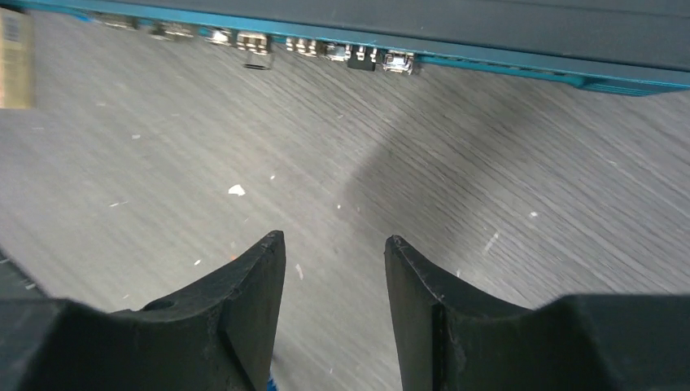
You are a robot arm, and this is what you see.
Between the spot at pixel column 594, row 299 and the spot at pixel column 257, row 281, the nearer to the camera turns out to be the spot at pixel column 594, row 299.
Between the spot at pixel column 541, row 285 and the spot at pixel column 418, row 257, the nearer to the camera turns out to be the spot at pixel column 418, row 257.
Between the spot at pixel column 56, row 124 and the spot at pixel column 587, row 176, the nearer to the camera turns out to be the spot at pixel column 587, row 176.
